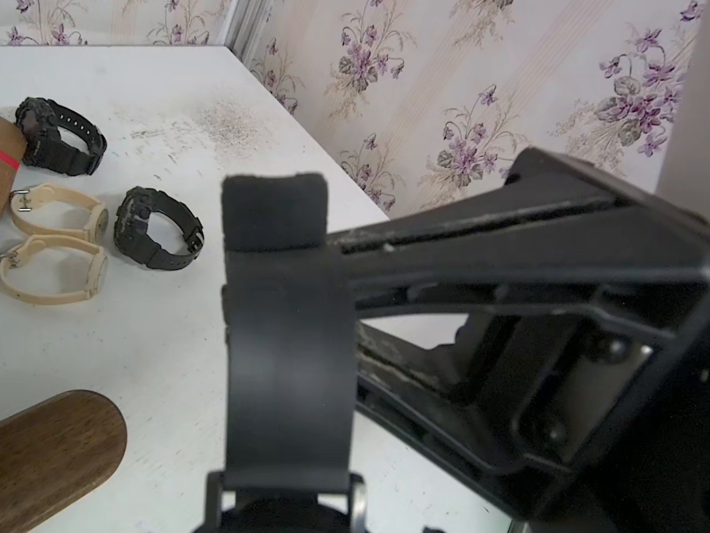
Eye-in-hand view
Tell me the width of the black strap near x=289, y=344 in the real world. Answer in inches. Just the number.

0.8

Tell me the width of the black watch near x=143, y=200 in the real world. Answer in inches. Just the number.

3.3

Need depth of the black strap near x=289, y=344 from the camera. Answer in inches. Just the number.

2.7

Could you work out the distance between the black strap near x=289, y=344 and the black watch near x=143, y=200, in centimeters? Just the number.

35.4

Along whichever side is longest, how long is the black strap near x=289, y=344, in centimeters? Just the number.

5.0

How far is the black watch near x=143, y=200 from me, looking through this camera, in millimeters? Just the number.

386

